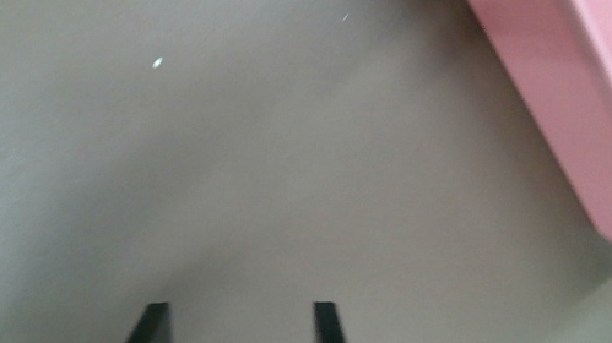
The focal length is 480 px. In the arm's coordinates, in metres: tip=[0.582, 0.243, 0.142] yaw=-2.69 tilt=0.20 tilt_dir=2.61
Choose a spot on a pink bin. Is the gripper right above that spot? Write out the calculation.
Pink bin: at (563, 15)
Spot straight below the gripper: (229, 190)
Offset right in the picture ≈ 0.147 m
Offset up in the picture ≈ 0.103 m
Picture right, in the arm's axes = (cos(yaw), sin(yaw)) = (cos(-2.69), sin(-2.69)) = (-0.900, -0.436)
Picture up, in the arm's axes = (-sin(yaw), cos(yaw)) = (0.436, -0.900)
Move = offset right × picture right + offset up × picture up = 0.147 × (-0.900, -0.436) + 0.103 × (0.436, -0.900) = (-0.087, -0.157) m
Goal = tip + move = (0.582, 0.243) + (-0.087, -0.157) = (0.495, 0.086) m
Distance to move = √((-0.087)² + (-0.157)²) = 0.179 m
Lined up (within 0.02 m)? 0.179 ≥ 0.02, so no
